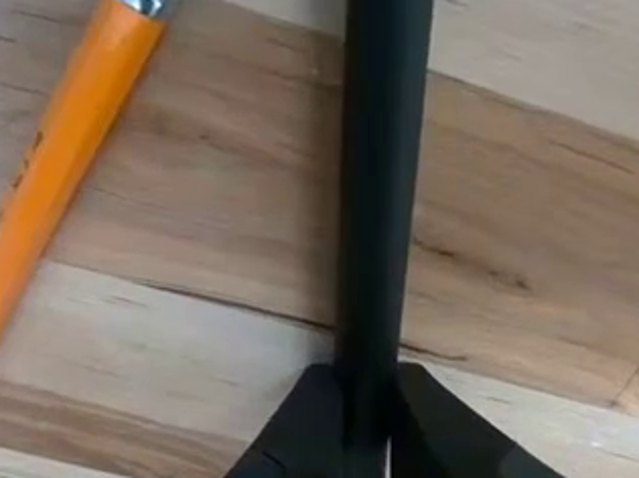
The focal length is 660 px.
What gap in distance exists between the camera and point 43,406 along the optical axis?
0.113 meters

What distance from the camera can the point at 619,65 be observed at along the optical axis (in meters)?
0.084

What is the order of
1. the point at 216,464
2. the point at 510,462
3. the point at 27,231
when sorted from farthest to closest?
the point at 216,464 → the point at 27,231 → the point at 510,462

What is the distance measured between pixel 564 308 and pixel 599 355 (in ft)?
0.039

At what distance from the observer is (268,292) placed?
0.334 feet

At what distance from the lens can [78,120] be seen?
0.284ft

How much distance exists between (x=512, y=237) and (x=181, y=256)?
0.160 feet

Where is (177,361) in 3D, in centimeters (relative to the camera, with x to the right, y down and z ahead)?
(-2.4, 2.1, 10.8)

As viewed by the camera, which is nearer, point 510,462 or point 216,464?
point 510,462

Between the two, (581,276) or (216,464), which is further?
(216,464)

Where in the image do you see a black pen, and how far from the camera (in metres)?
[370,158], 0.086 metres

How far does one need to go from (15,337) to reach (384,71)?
73 millimetres

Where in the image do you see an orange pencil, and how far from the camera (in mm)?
(11, 264), 98 mm

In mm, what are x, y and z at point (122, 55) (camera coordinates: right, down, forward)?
(-25, -23, 83)

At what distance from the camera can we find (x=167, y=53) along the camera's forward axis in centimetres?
8.5

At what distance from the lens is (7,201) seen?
0.308 feet

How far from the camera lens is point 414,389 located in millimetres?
95

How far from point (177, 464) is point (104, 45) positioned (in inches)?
2.97

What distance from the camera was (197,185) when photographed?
94mm
